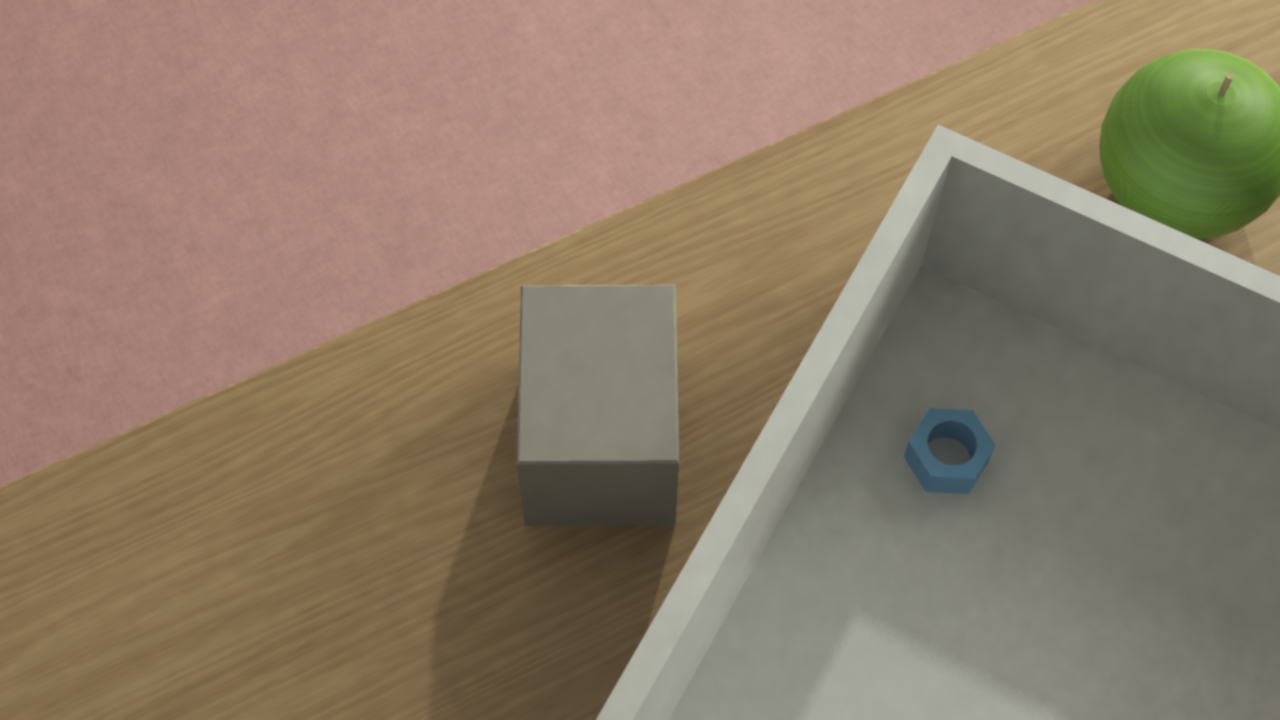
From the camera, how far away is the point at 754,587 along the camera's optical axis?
625 mm

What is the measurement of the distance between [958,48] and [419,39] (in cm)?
54.4

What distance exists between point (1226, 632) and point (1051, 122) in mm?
208

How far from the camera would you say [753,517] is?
0.572 metres

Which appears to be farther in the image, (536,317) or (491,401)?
(491,401)

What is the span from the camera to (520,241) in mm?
1780

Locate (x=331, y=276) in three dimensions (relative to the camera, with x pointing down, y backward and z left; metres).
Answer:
(-0.079, -1.761, 0.291)

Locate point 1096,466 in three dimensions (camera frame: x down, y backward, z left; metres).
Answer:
(0.037, -0.646, -0.158)

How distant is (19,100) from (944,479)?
1446 millimetres

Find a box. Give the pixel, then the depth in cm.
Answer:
[598,405], 60.0 cm

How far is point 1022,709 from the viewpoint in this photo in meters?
0.607

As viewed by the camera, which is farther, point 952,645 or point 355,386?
point 355,386

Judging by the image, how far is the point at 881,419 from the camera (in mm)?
654

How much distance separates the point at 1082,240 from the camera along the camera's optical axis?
620 mm

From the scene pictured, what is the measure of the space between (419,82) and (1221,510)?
4.380 ft

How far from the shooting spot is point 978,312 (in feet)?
2.211

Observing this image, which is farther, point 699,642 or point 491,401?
point 491,401

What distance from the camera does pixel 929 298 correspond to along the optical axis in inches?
26.63
